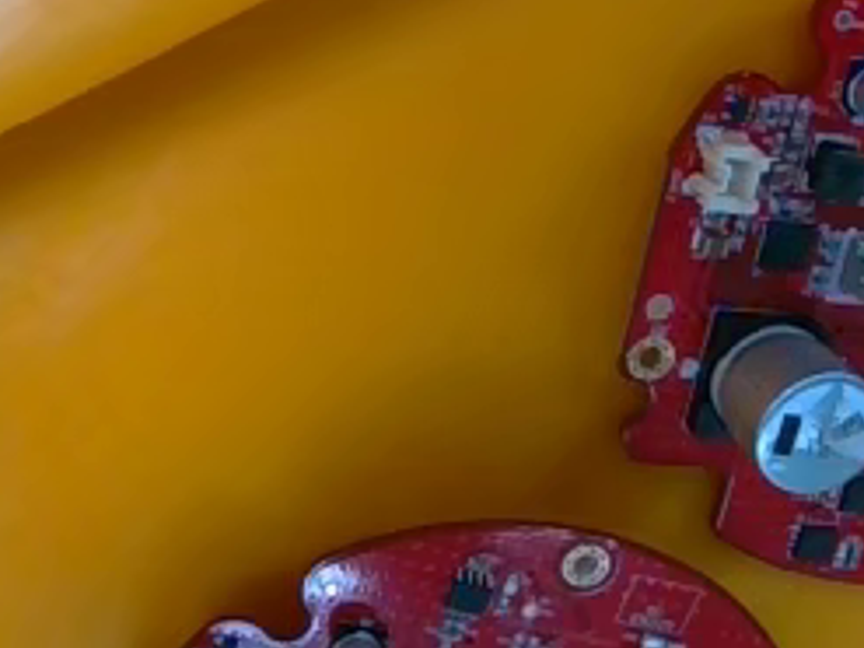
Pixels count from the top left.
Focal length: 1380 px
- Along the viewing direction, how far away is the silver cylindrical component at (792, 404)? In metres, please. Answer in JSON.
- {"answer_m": 0.159}
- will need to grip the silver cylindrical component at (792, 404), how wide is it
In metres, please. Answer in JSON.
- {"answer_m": 0.020}
